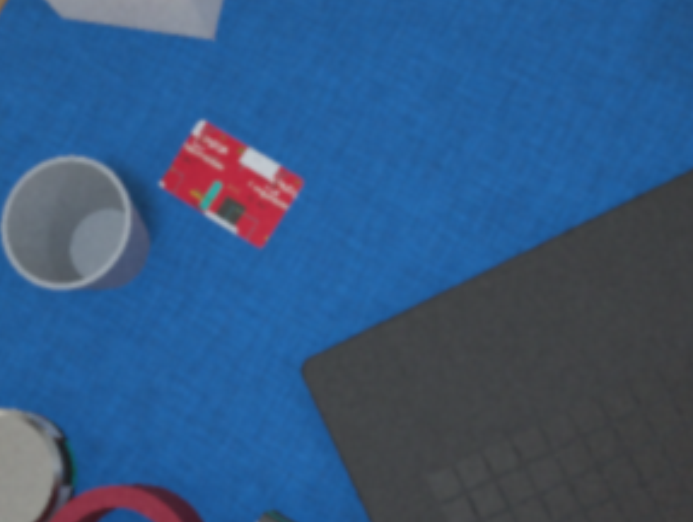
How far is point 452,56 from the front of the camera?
0.673 meters

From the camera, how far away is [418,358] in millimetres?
626

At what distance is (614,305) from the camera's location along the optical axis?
24.38 inches

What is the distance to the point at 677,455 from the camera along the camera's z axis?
0.598m
